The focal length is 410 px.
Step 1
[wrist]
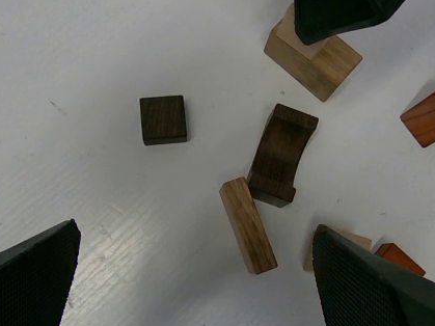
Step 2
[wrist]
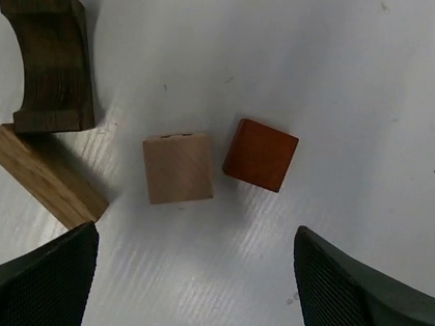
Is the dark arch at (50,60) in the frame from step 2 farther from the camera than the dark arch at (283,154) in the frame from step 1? no
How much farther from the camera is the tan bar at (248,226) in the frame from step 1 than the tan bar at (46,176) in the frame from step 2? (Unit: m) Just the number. 0.068
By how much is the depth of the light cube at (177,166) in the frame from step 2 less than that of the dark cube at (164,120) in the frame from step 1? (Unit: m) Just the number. 0.087
